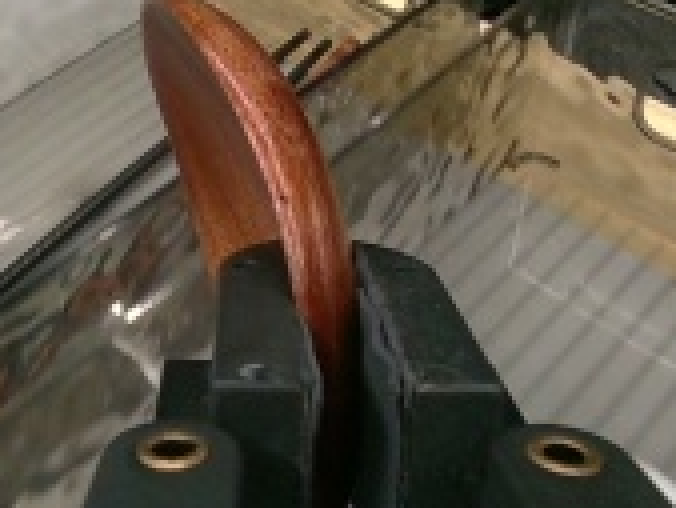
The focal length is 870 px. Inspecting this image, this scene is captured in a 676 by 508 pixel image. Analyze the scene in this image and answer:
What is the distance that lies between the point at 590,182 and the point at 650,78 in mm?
48

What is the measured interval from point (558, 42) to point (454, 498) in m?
0.239

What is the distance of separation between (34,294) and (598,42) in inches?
7.46

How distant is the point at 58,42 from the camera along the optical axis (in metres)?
0.355

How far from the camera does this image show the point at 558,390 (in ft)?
0.878

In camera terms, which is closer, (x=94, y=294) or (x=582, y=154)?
(x=94, y=294)

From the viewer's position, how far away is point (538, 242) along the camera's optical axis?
0.303 meters

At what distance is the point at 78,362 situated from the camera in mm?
187

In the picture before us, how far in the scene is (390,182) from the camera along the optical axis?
259mm

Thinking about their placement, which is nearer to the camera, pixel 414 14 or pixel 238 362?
pixel 238 362

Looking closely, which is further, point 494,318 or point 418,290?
point 494,318

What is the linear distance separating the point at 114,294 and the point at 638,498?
0.172m

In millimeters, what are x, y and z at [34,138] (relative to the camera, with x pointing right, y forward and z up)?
(-122, 336, 47)

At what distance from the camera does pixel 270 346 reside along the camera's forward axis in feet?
0.261

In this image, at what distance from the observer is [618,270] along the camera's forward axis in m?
0.296

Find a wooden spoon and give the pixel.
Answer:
(254, 158)

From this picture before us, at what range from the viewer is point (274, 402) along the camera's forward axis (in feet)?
0.241

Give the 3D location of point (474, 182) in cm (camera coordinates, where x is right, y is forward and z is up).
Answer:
(4.6, 31.2, 2.5)
